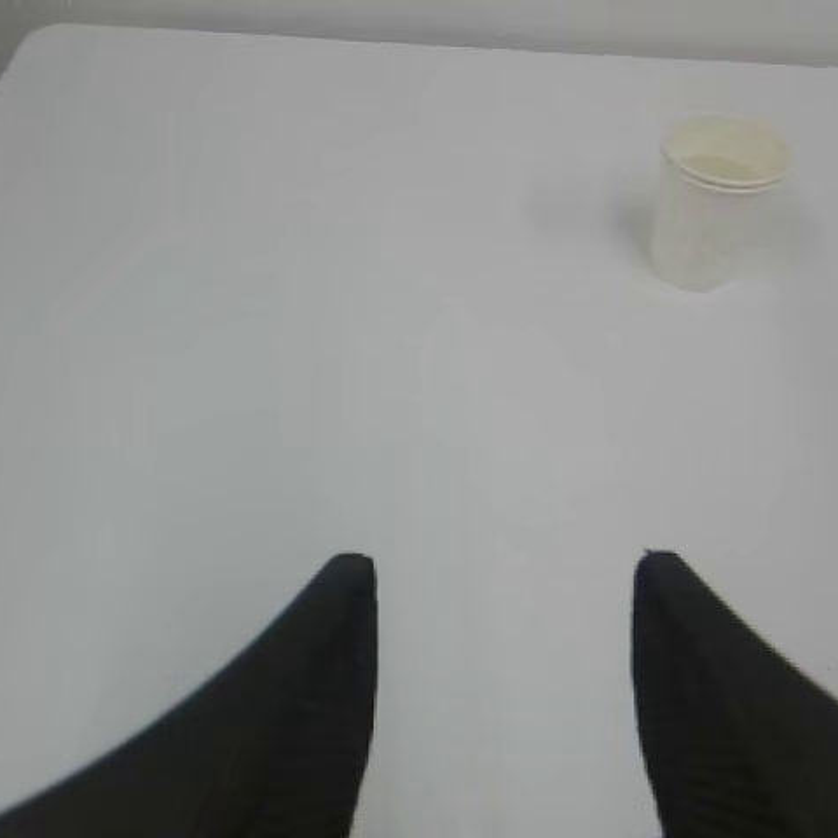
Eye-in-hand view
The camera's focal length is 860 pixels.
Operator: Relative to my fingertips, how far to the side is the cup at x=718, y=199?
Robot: Right: 12.0 centimeters
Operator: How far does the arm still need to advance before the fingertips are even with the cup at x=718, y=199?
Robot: 38.3 centimeters
